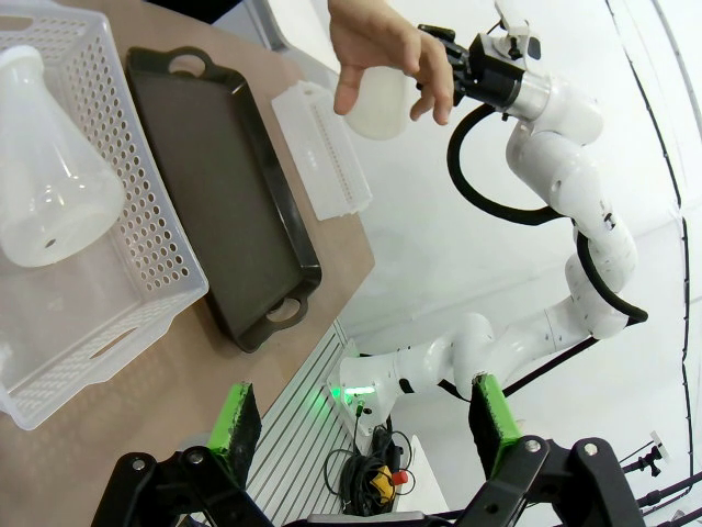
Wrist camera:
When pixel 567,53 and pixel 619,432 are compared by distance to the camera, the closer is pixel 567,53.
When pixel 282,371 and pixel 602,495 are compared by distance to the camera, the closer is pixel 602,495.
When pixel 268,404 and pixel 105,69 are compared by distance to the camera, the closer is pixel 105,69.
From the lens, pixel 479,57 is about 43 cm away.
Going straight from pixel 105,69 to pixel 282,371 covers 42 cm.
